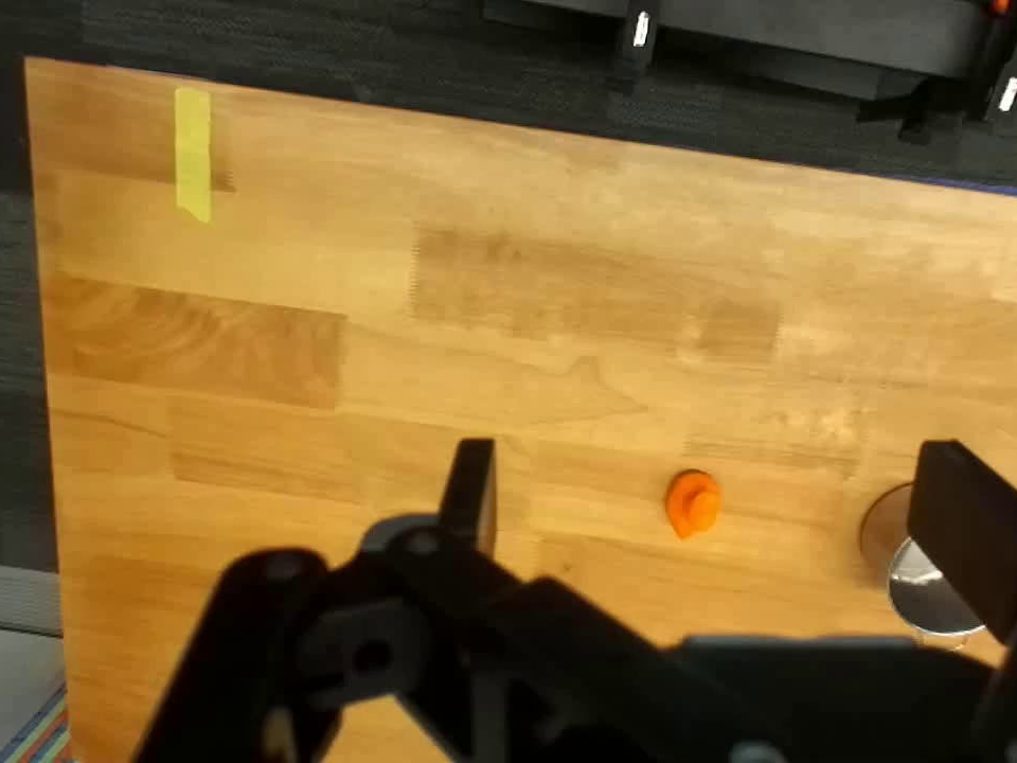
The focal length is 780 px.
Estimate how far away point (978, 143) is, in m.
1.304
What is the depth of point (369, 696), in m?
0.115
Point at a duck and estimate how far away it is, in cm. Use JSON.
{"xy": [692, 503], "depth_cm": 58.8}
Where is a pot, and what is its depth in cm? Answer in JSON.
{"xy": [926, 593], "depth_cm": 60.4}
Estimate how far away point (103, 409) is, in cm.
61.0
